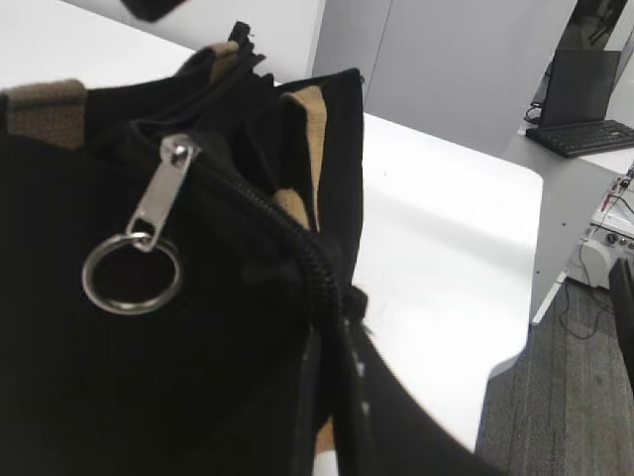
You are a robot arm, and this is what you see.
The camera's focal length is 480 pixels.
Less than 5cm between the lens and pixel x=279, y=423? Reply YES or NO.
NO
